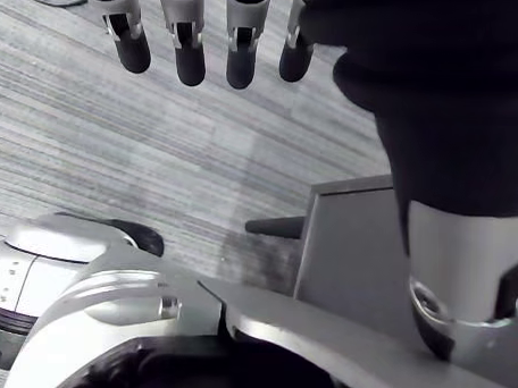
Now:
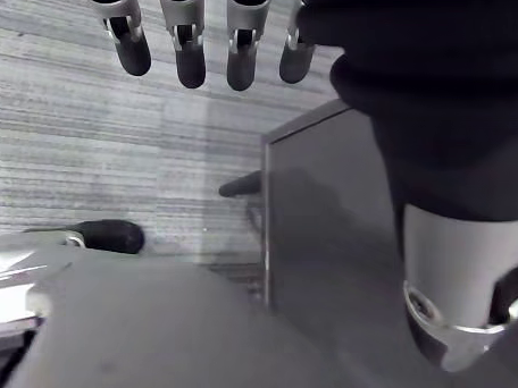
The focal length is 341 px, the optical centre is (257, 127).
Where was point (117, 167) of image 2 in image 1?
[157, 175]
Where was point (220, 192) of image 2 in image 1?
[246, 226]
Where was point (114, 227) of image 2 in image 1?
[140, 232]
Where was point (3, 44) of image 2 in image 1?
[90, 38]
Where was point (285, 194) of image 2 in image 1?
[329, 249]
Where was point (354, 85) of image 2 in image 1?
on the gripper
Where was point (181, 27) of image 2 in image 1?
on the gripper
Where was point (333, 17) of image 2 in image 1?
on the gripper
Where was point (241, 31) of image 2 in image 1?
on the gripper
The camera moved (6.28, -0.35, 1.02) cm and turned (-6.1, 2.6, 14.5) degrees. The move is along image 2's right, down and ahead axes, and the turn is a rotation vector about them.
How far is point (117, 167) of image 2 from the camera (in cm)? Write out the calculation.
Same point in image 1: (157, 175)
Lens distortion: small
With the camera's turn undone = (157, 175) rotated by (6.1, -2.6, -14.5) degrees = (152, 165)
Shift in x = 152 - 117 = 35 px
Pixels from centre = 152 - 257 = -105 px
Depth = (focal length * move right - pixels from centre * move ahead) / shift = (341 * 6.28 - (-105) * 1.02) / 35 = (2141.48 - (-107.1)) / 35 = 2248.58 / 35 = 64.2 cm
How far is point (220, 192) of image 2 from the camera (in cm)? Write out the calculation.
Same point in image 1: (246, 226)
Lens distortion: small
With the camera's turn undone = (246, 226) rotated by (6.1, -2.6, -14.5) degrees = (251, 190)
Shift in x = 251 - 220 = 31 px
Pixels from centre = 251 - 257 = -6 px
Depth = (focal length * move right - pixels from centre * move ahead) / shift = (341 * 6.28 - (-6) * 1.02) / 31 = (2141.48 - (-6.12)) / 31 = 2147.6 / 31 = 69.3 cm
